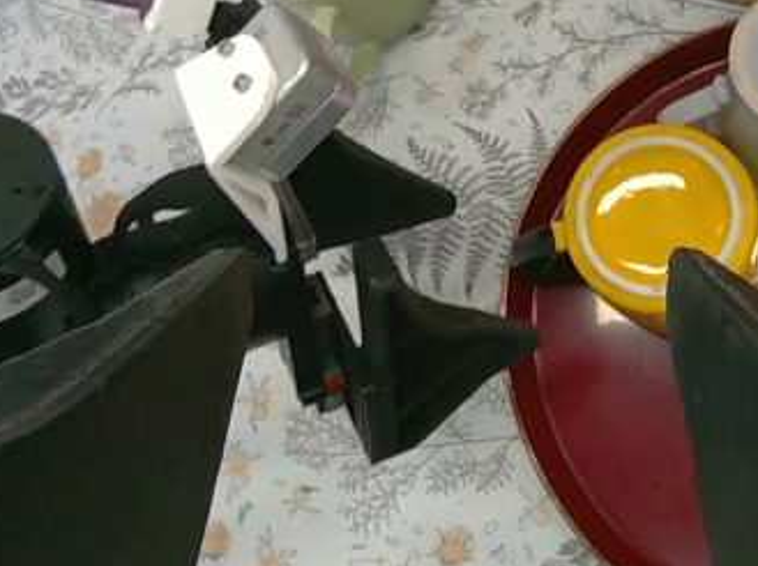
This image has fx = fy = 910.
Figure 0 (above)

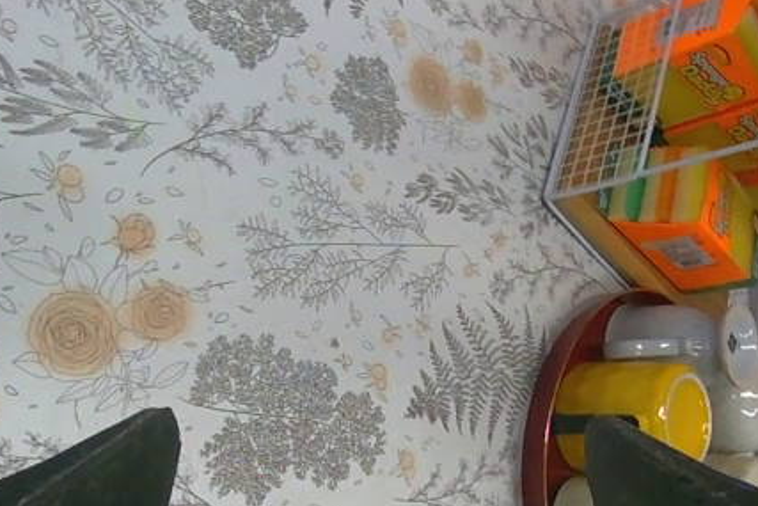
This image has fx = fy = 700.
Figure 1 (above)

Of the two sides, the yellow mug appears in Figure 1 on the right.
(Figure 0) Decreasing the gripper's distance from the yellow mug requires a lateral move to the right.
